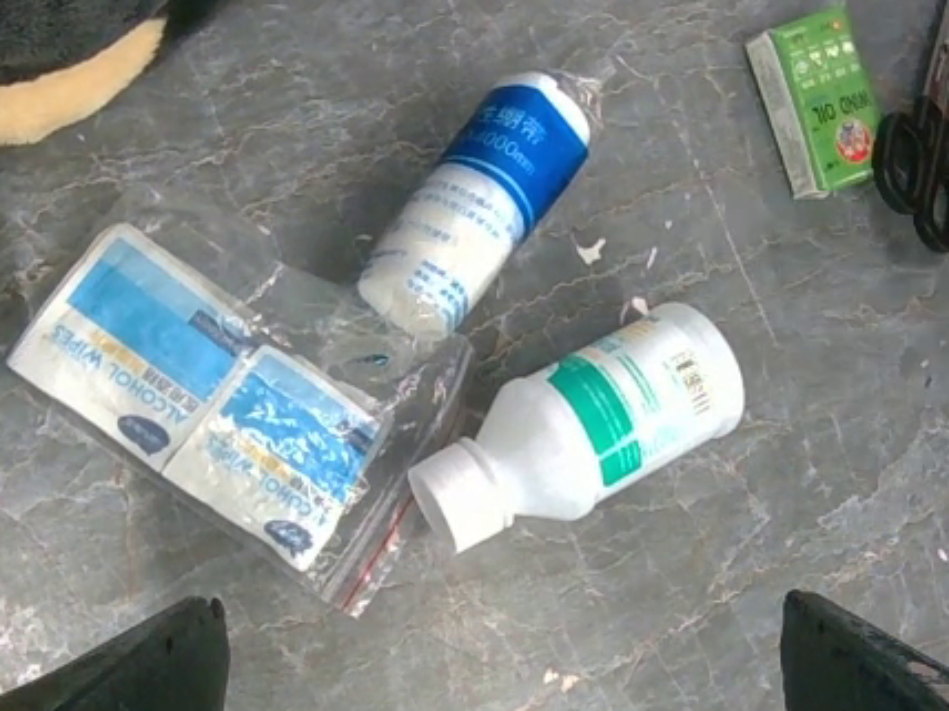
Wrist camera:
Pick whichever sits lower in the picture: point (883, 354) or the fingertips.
The fingertips
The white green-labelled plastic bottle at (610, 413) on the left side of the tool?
No
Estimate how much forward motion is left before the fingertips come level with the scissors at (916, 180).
About 22.5 centimetres
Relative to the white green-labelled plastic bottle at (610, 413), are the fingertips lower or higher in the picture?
Lower
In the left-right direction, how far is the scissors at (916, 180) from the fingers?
15.0 centimetres right
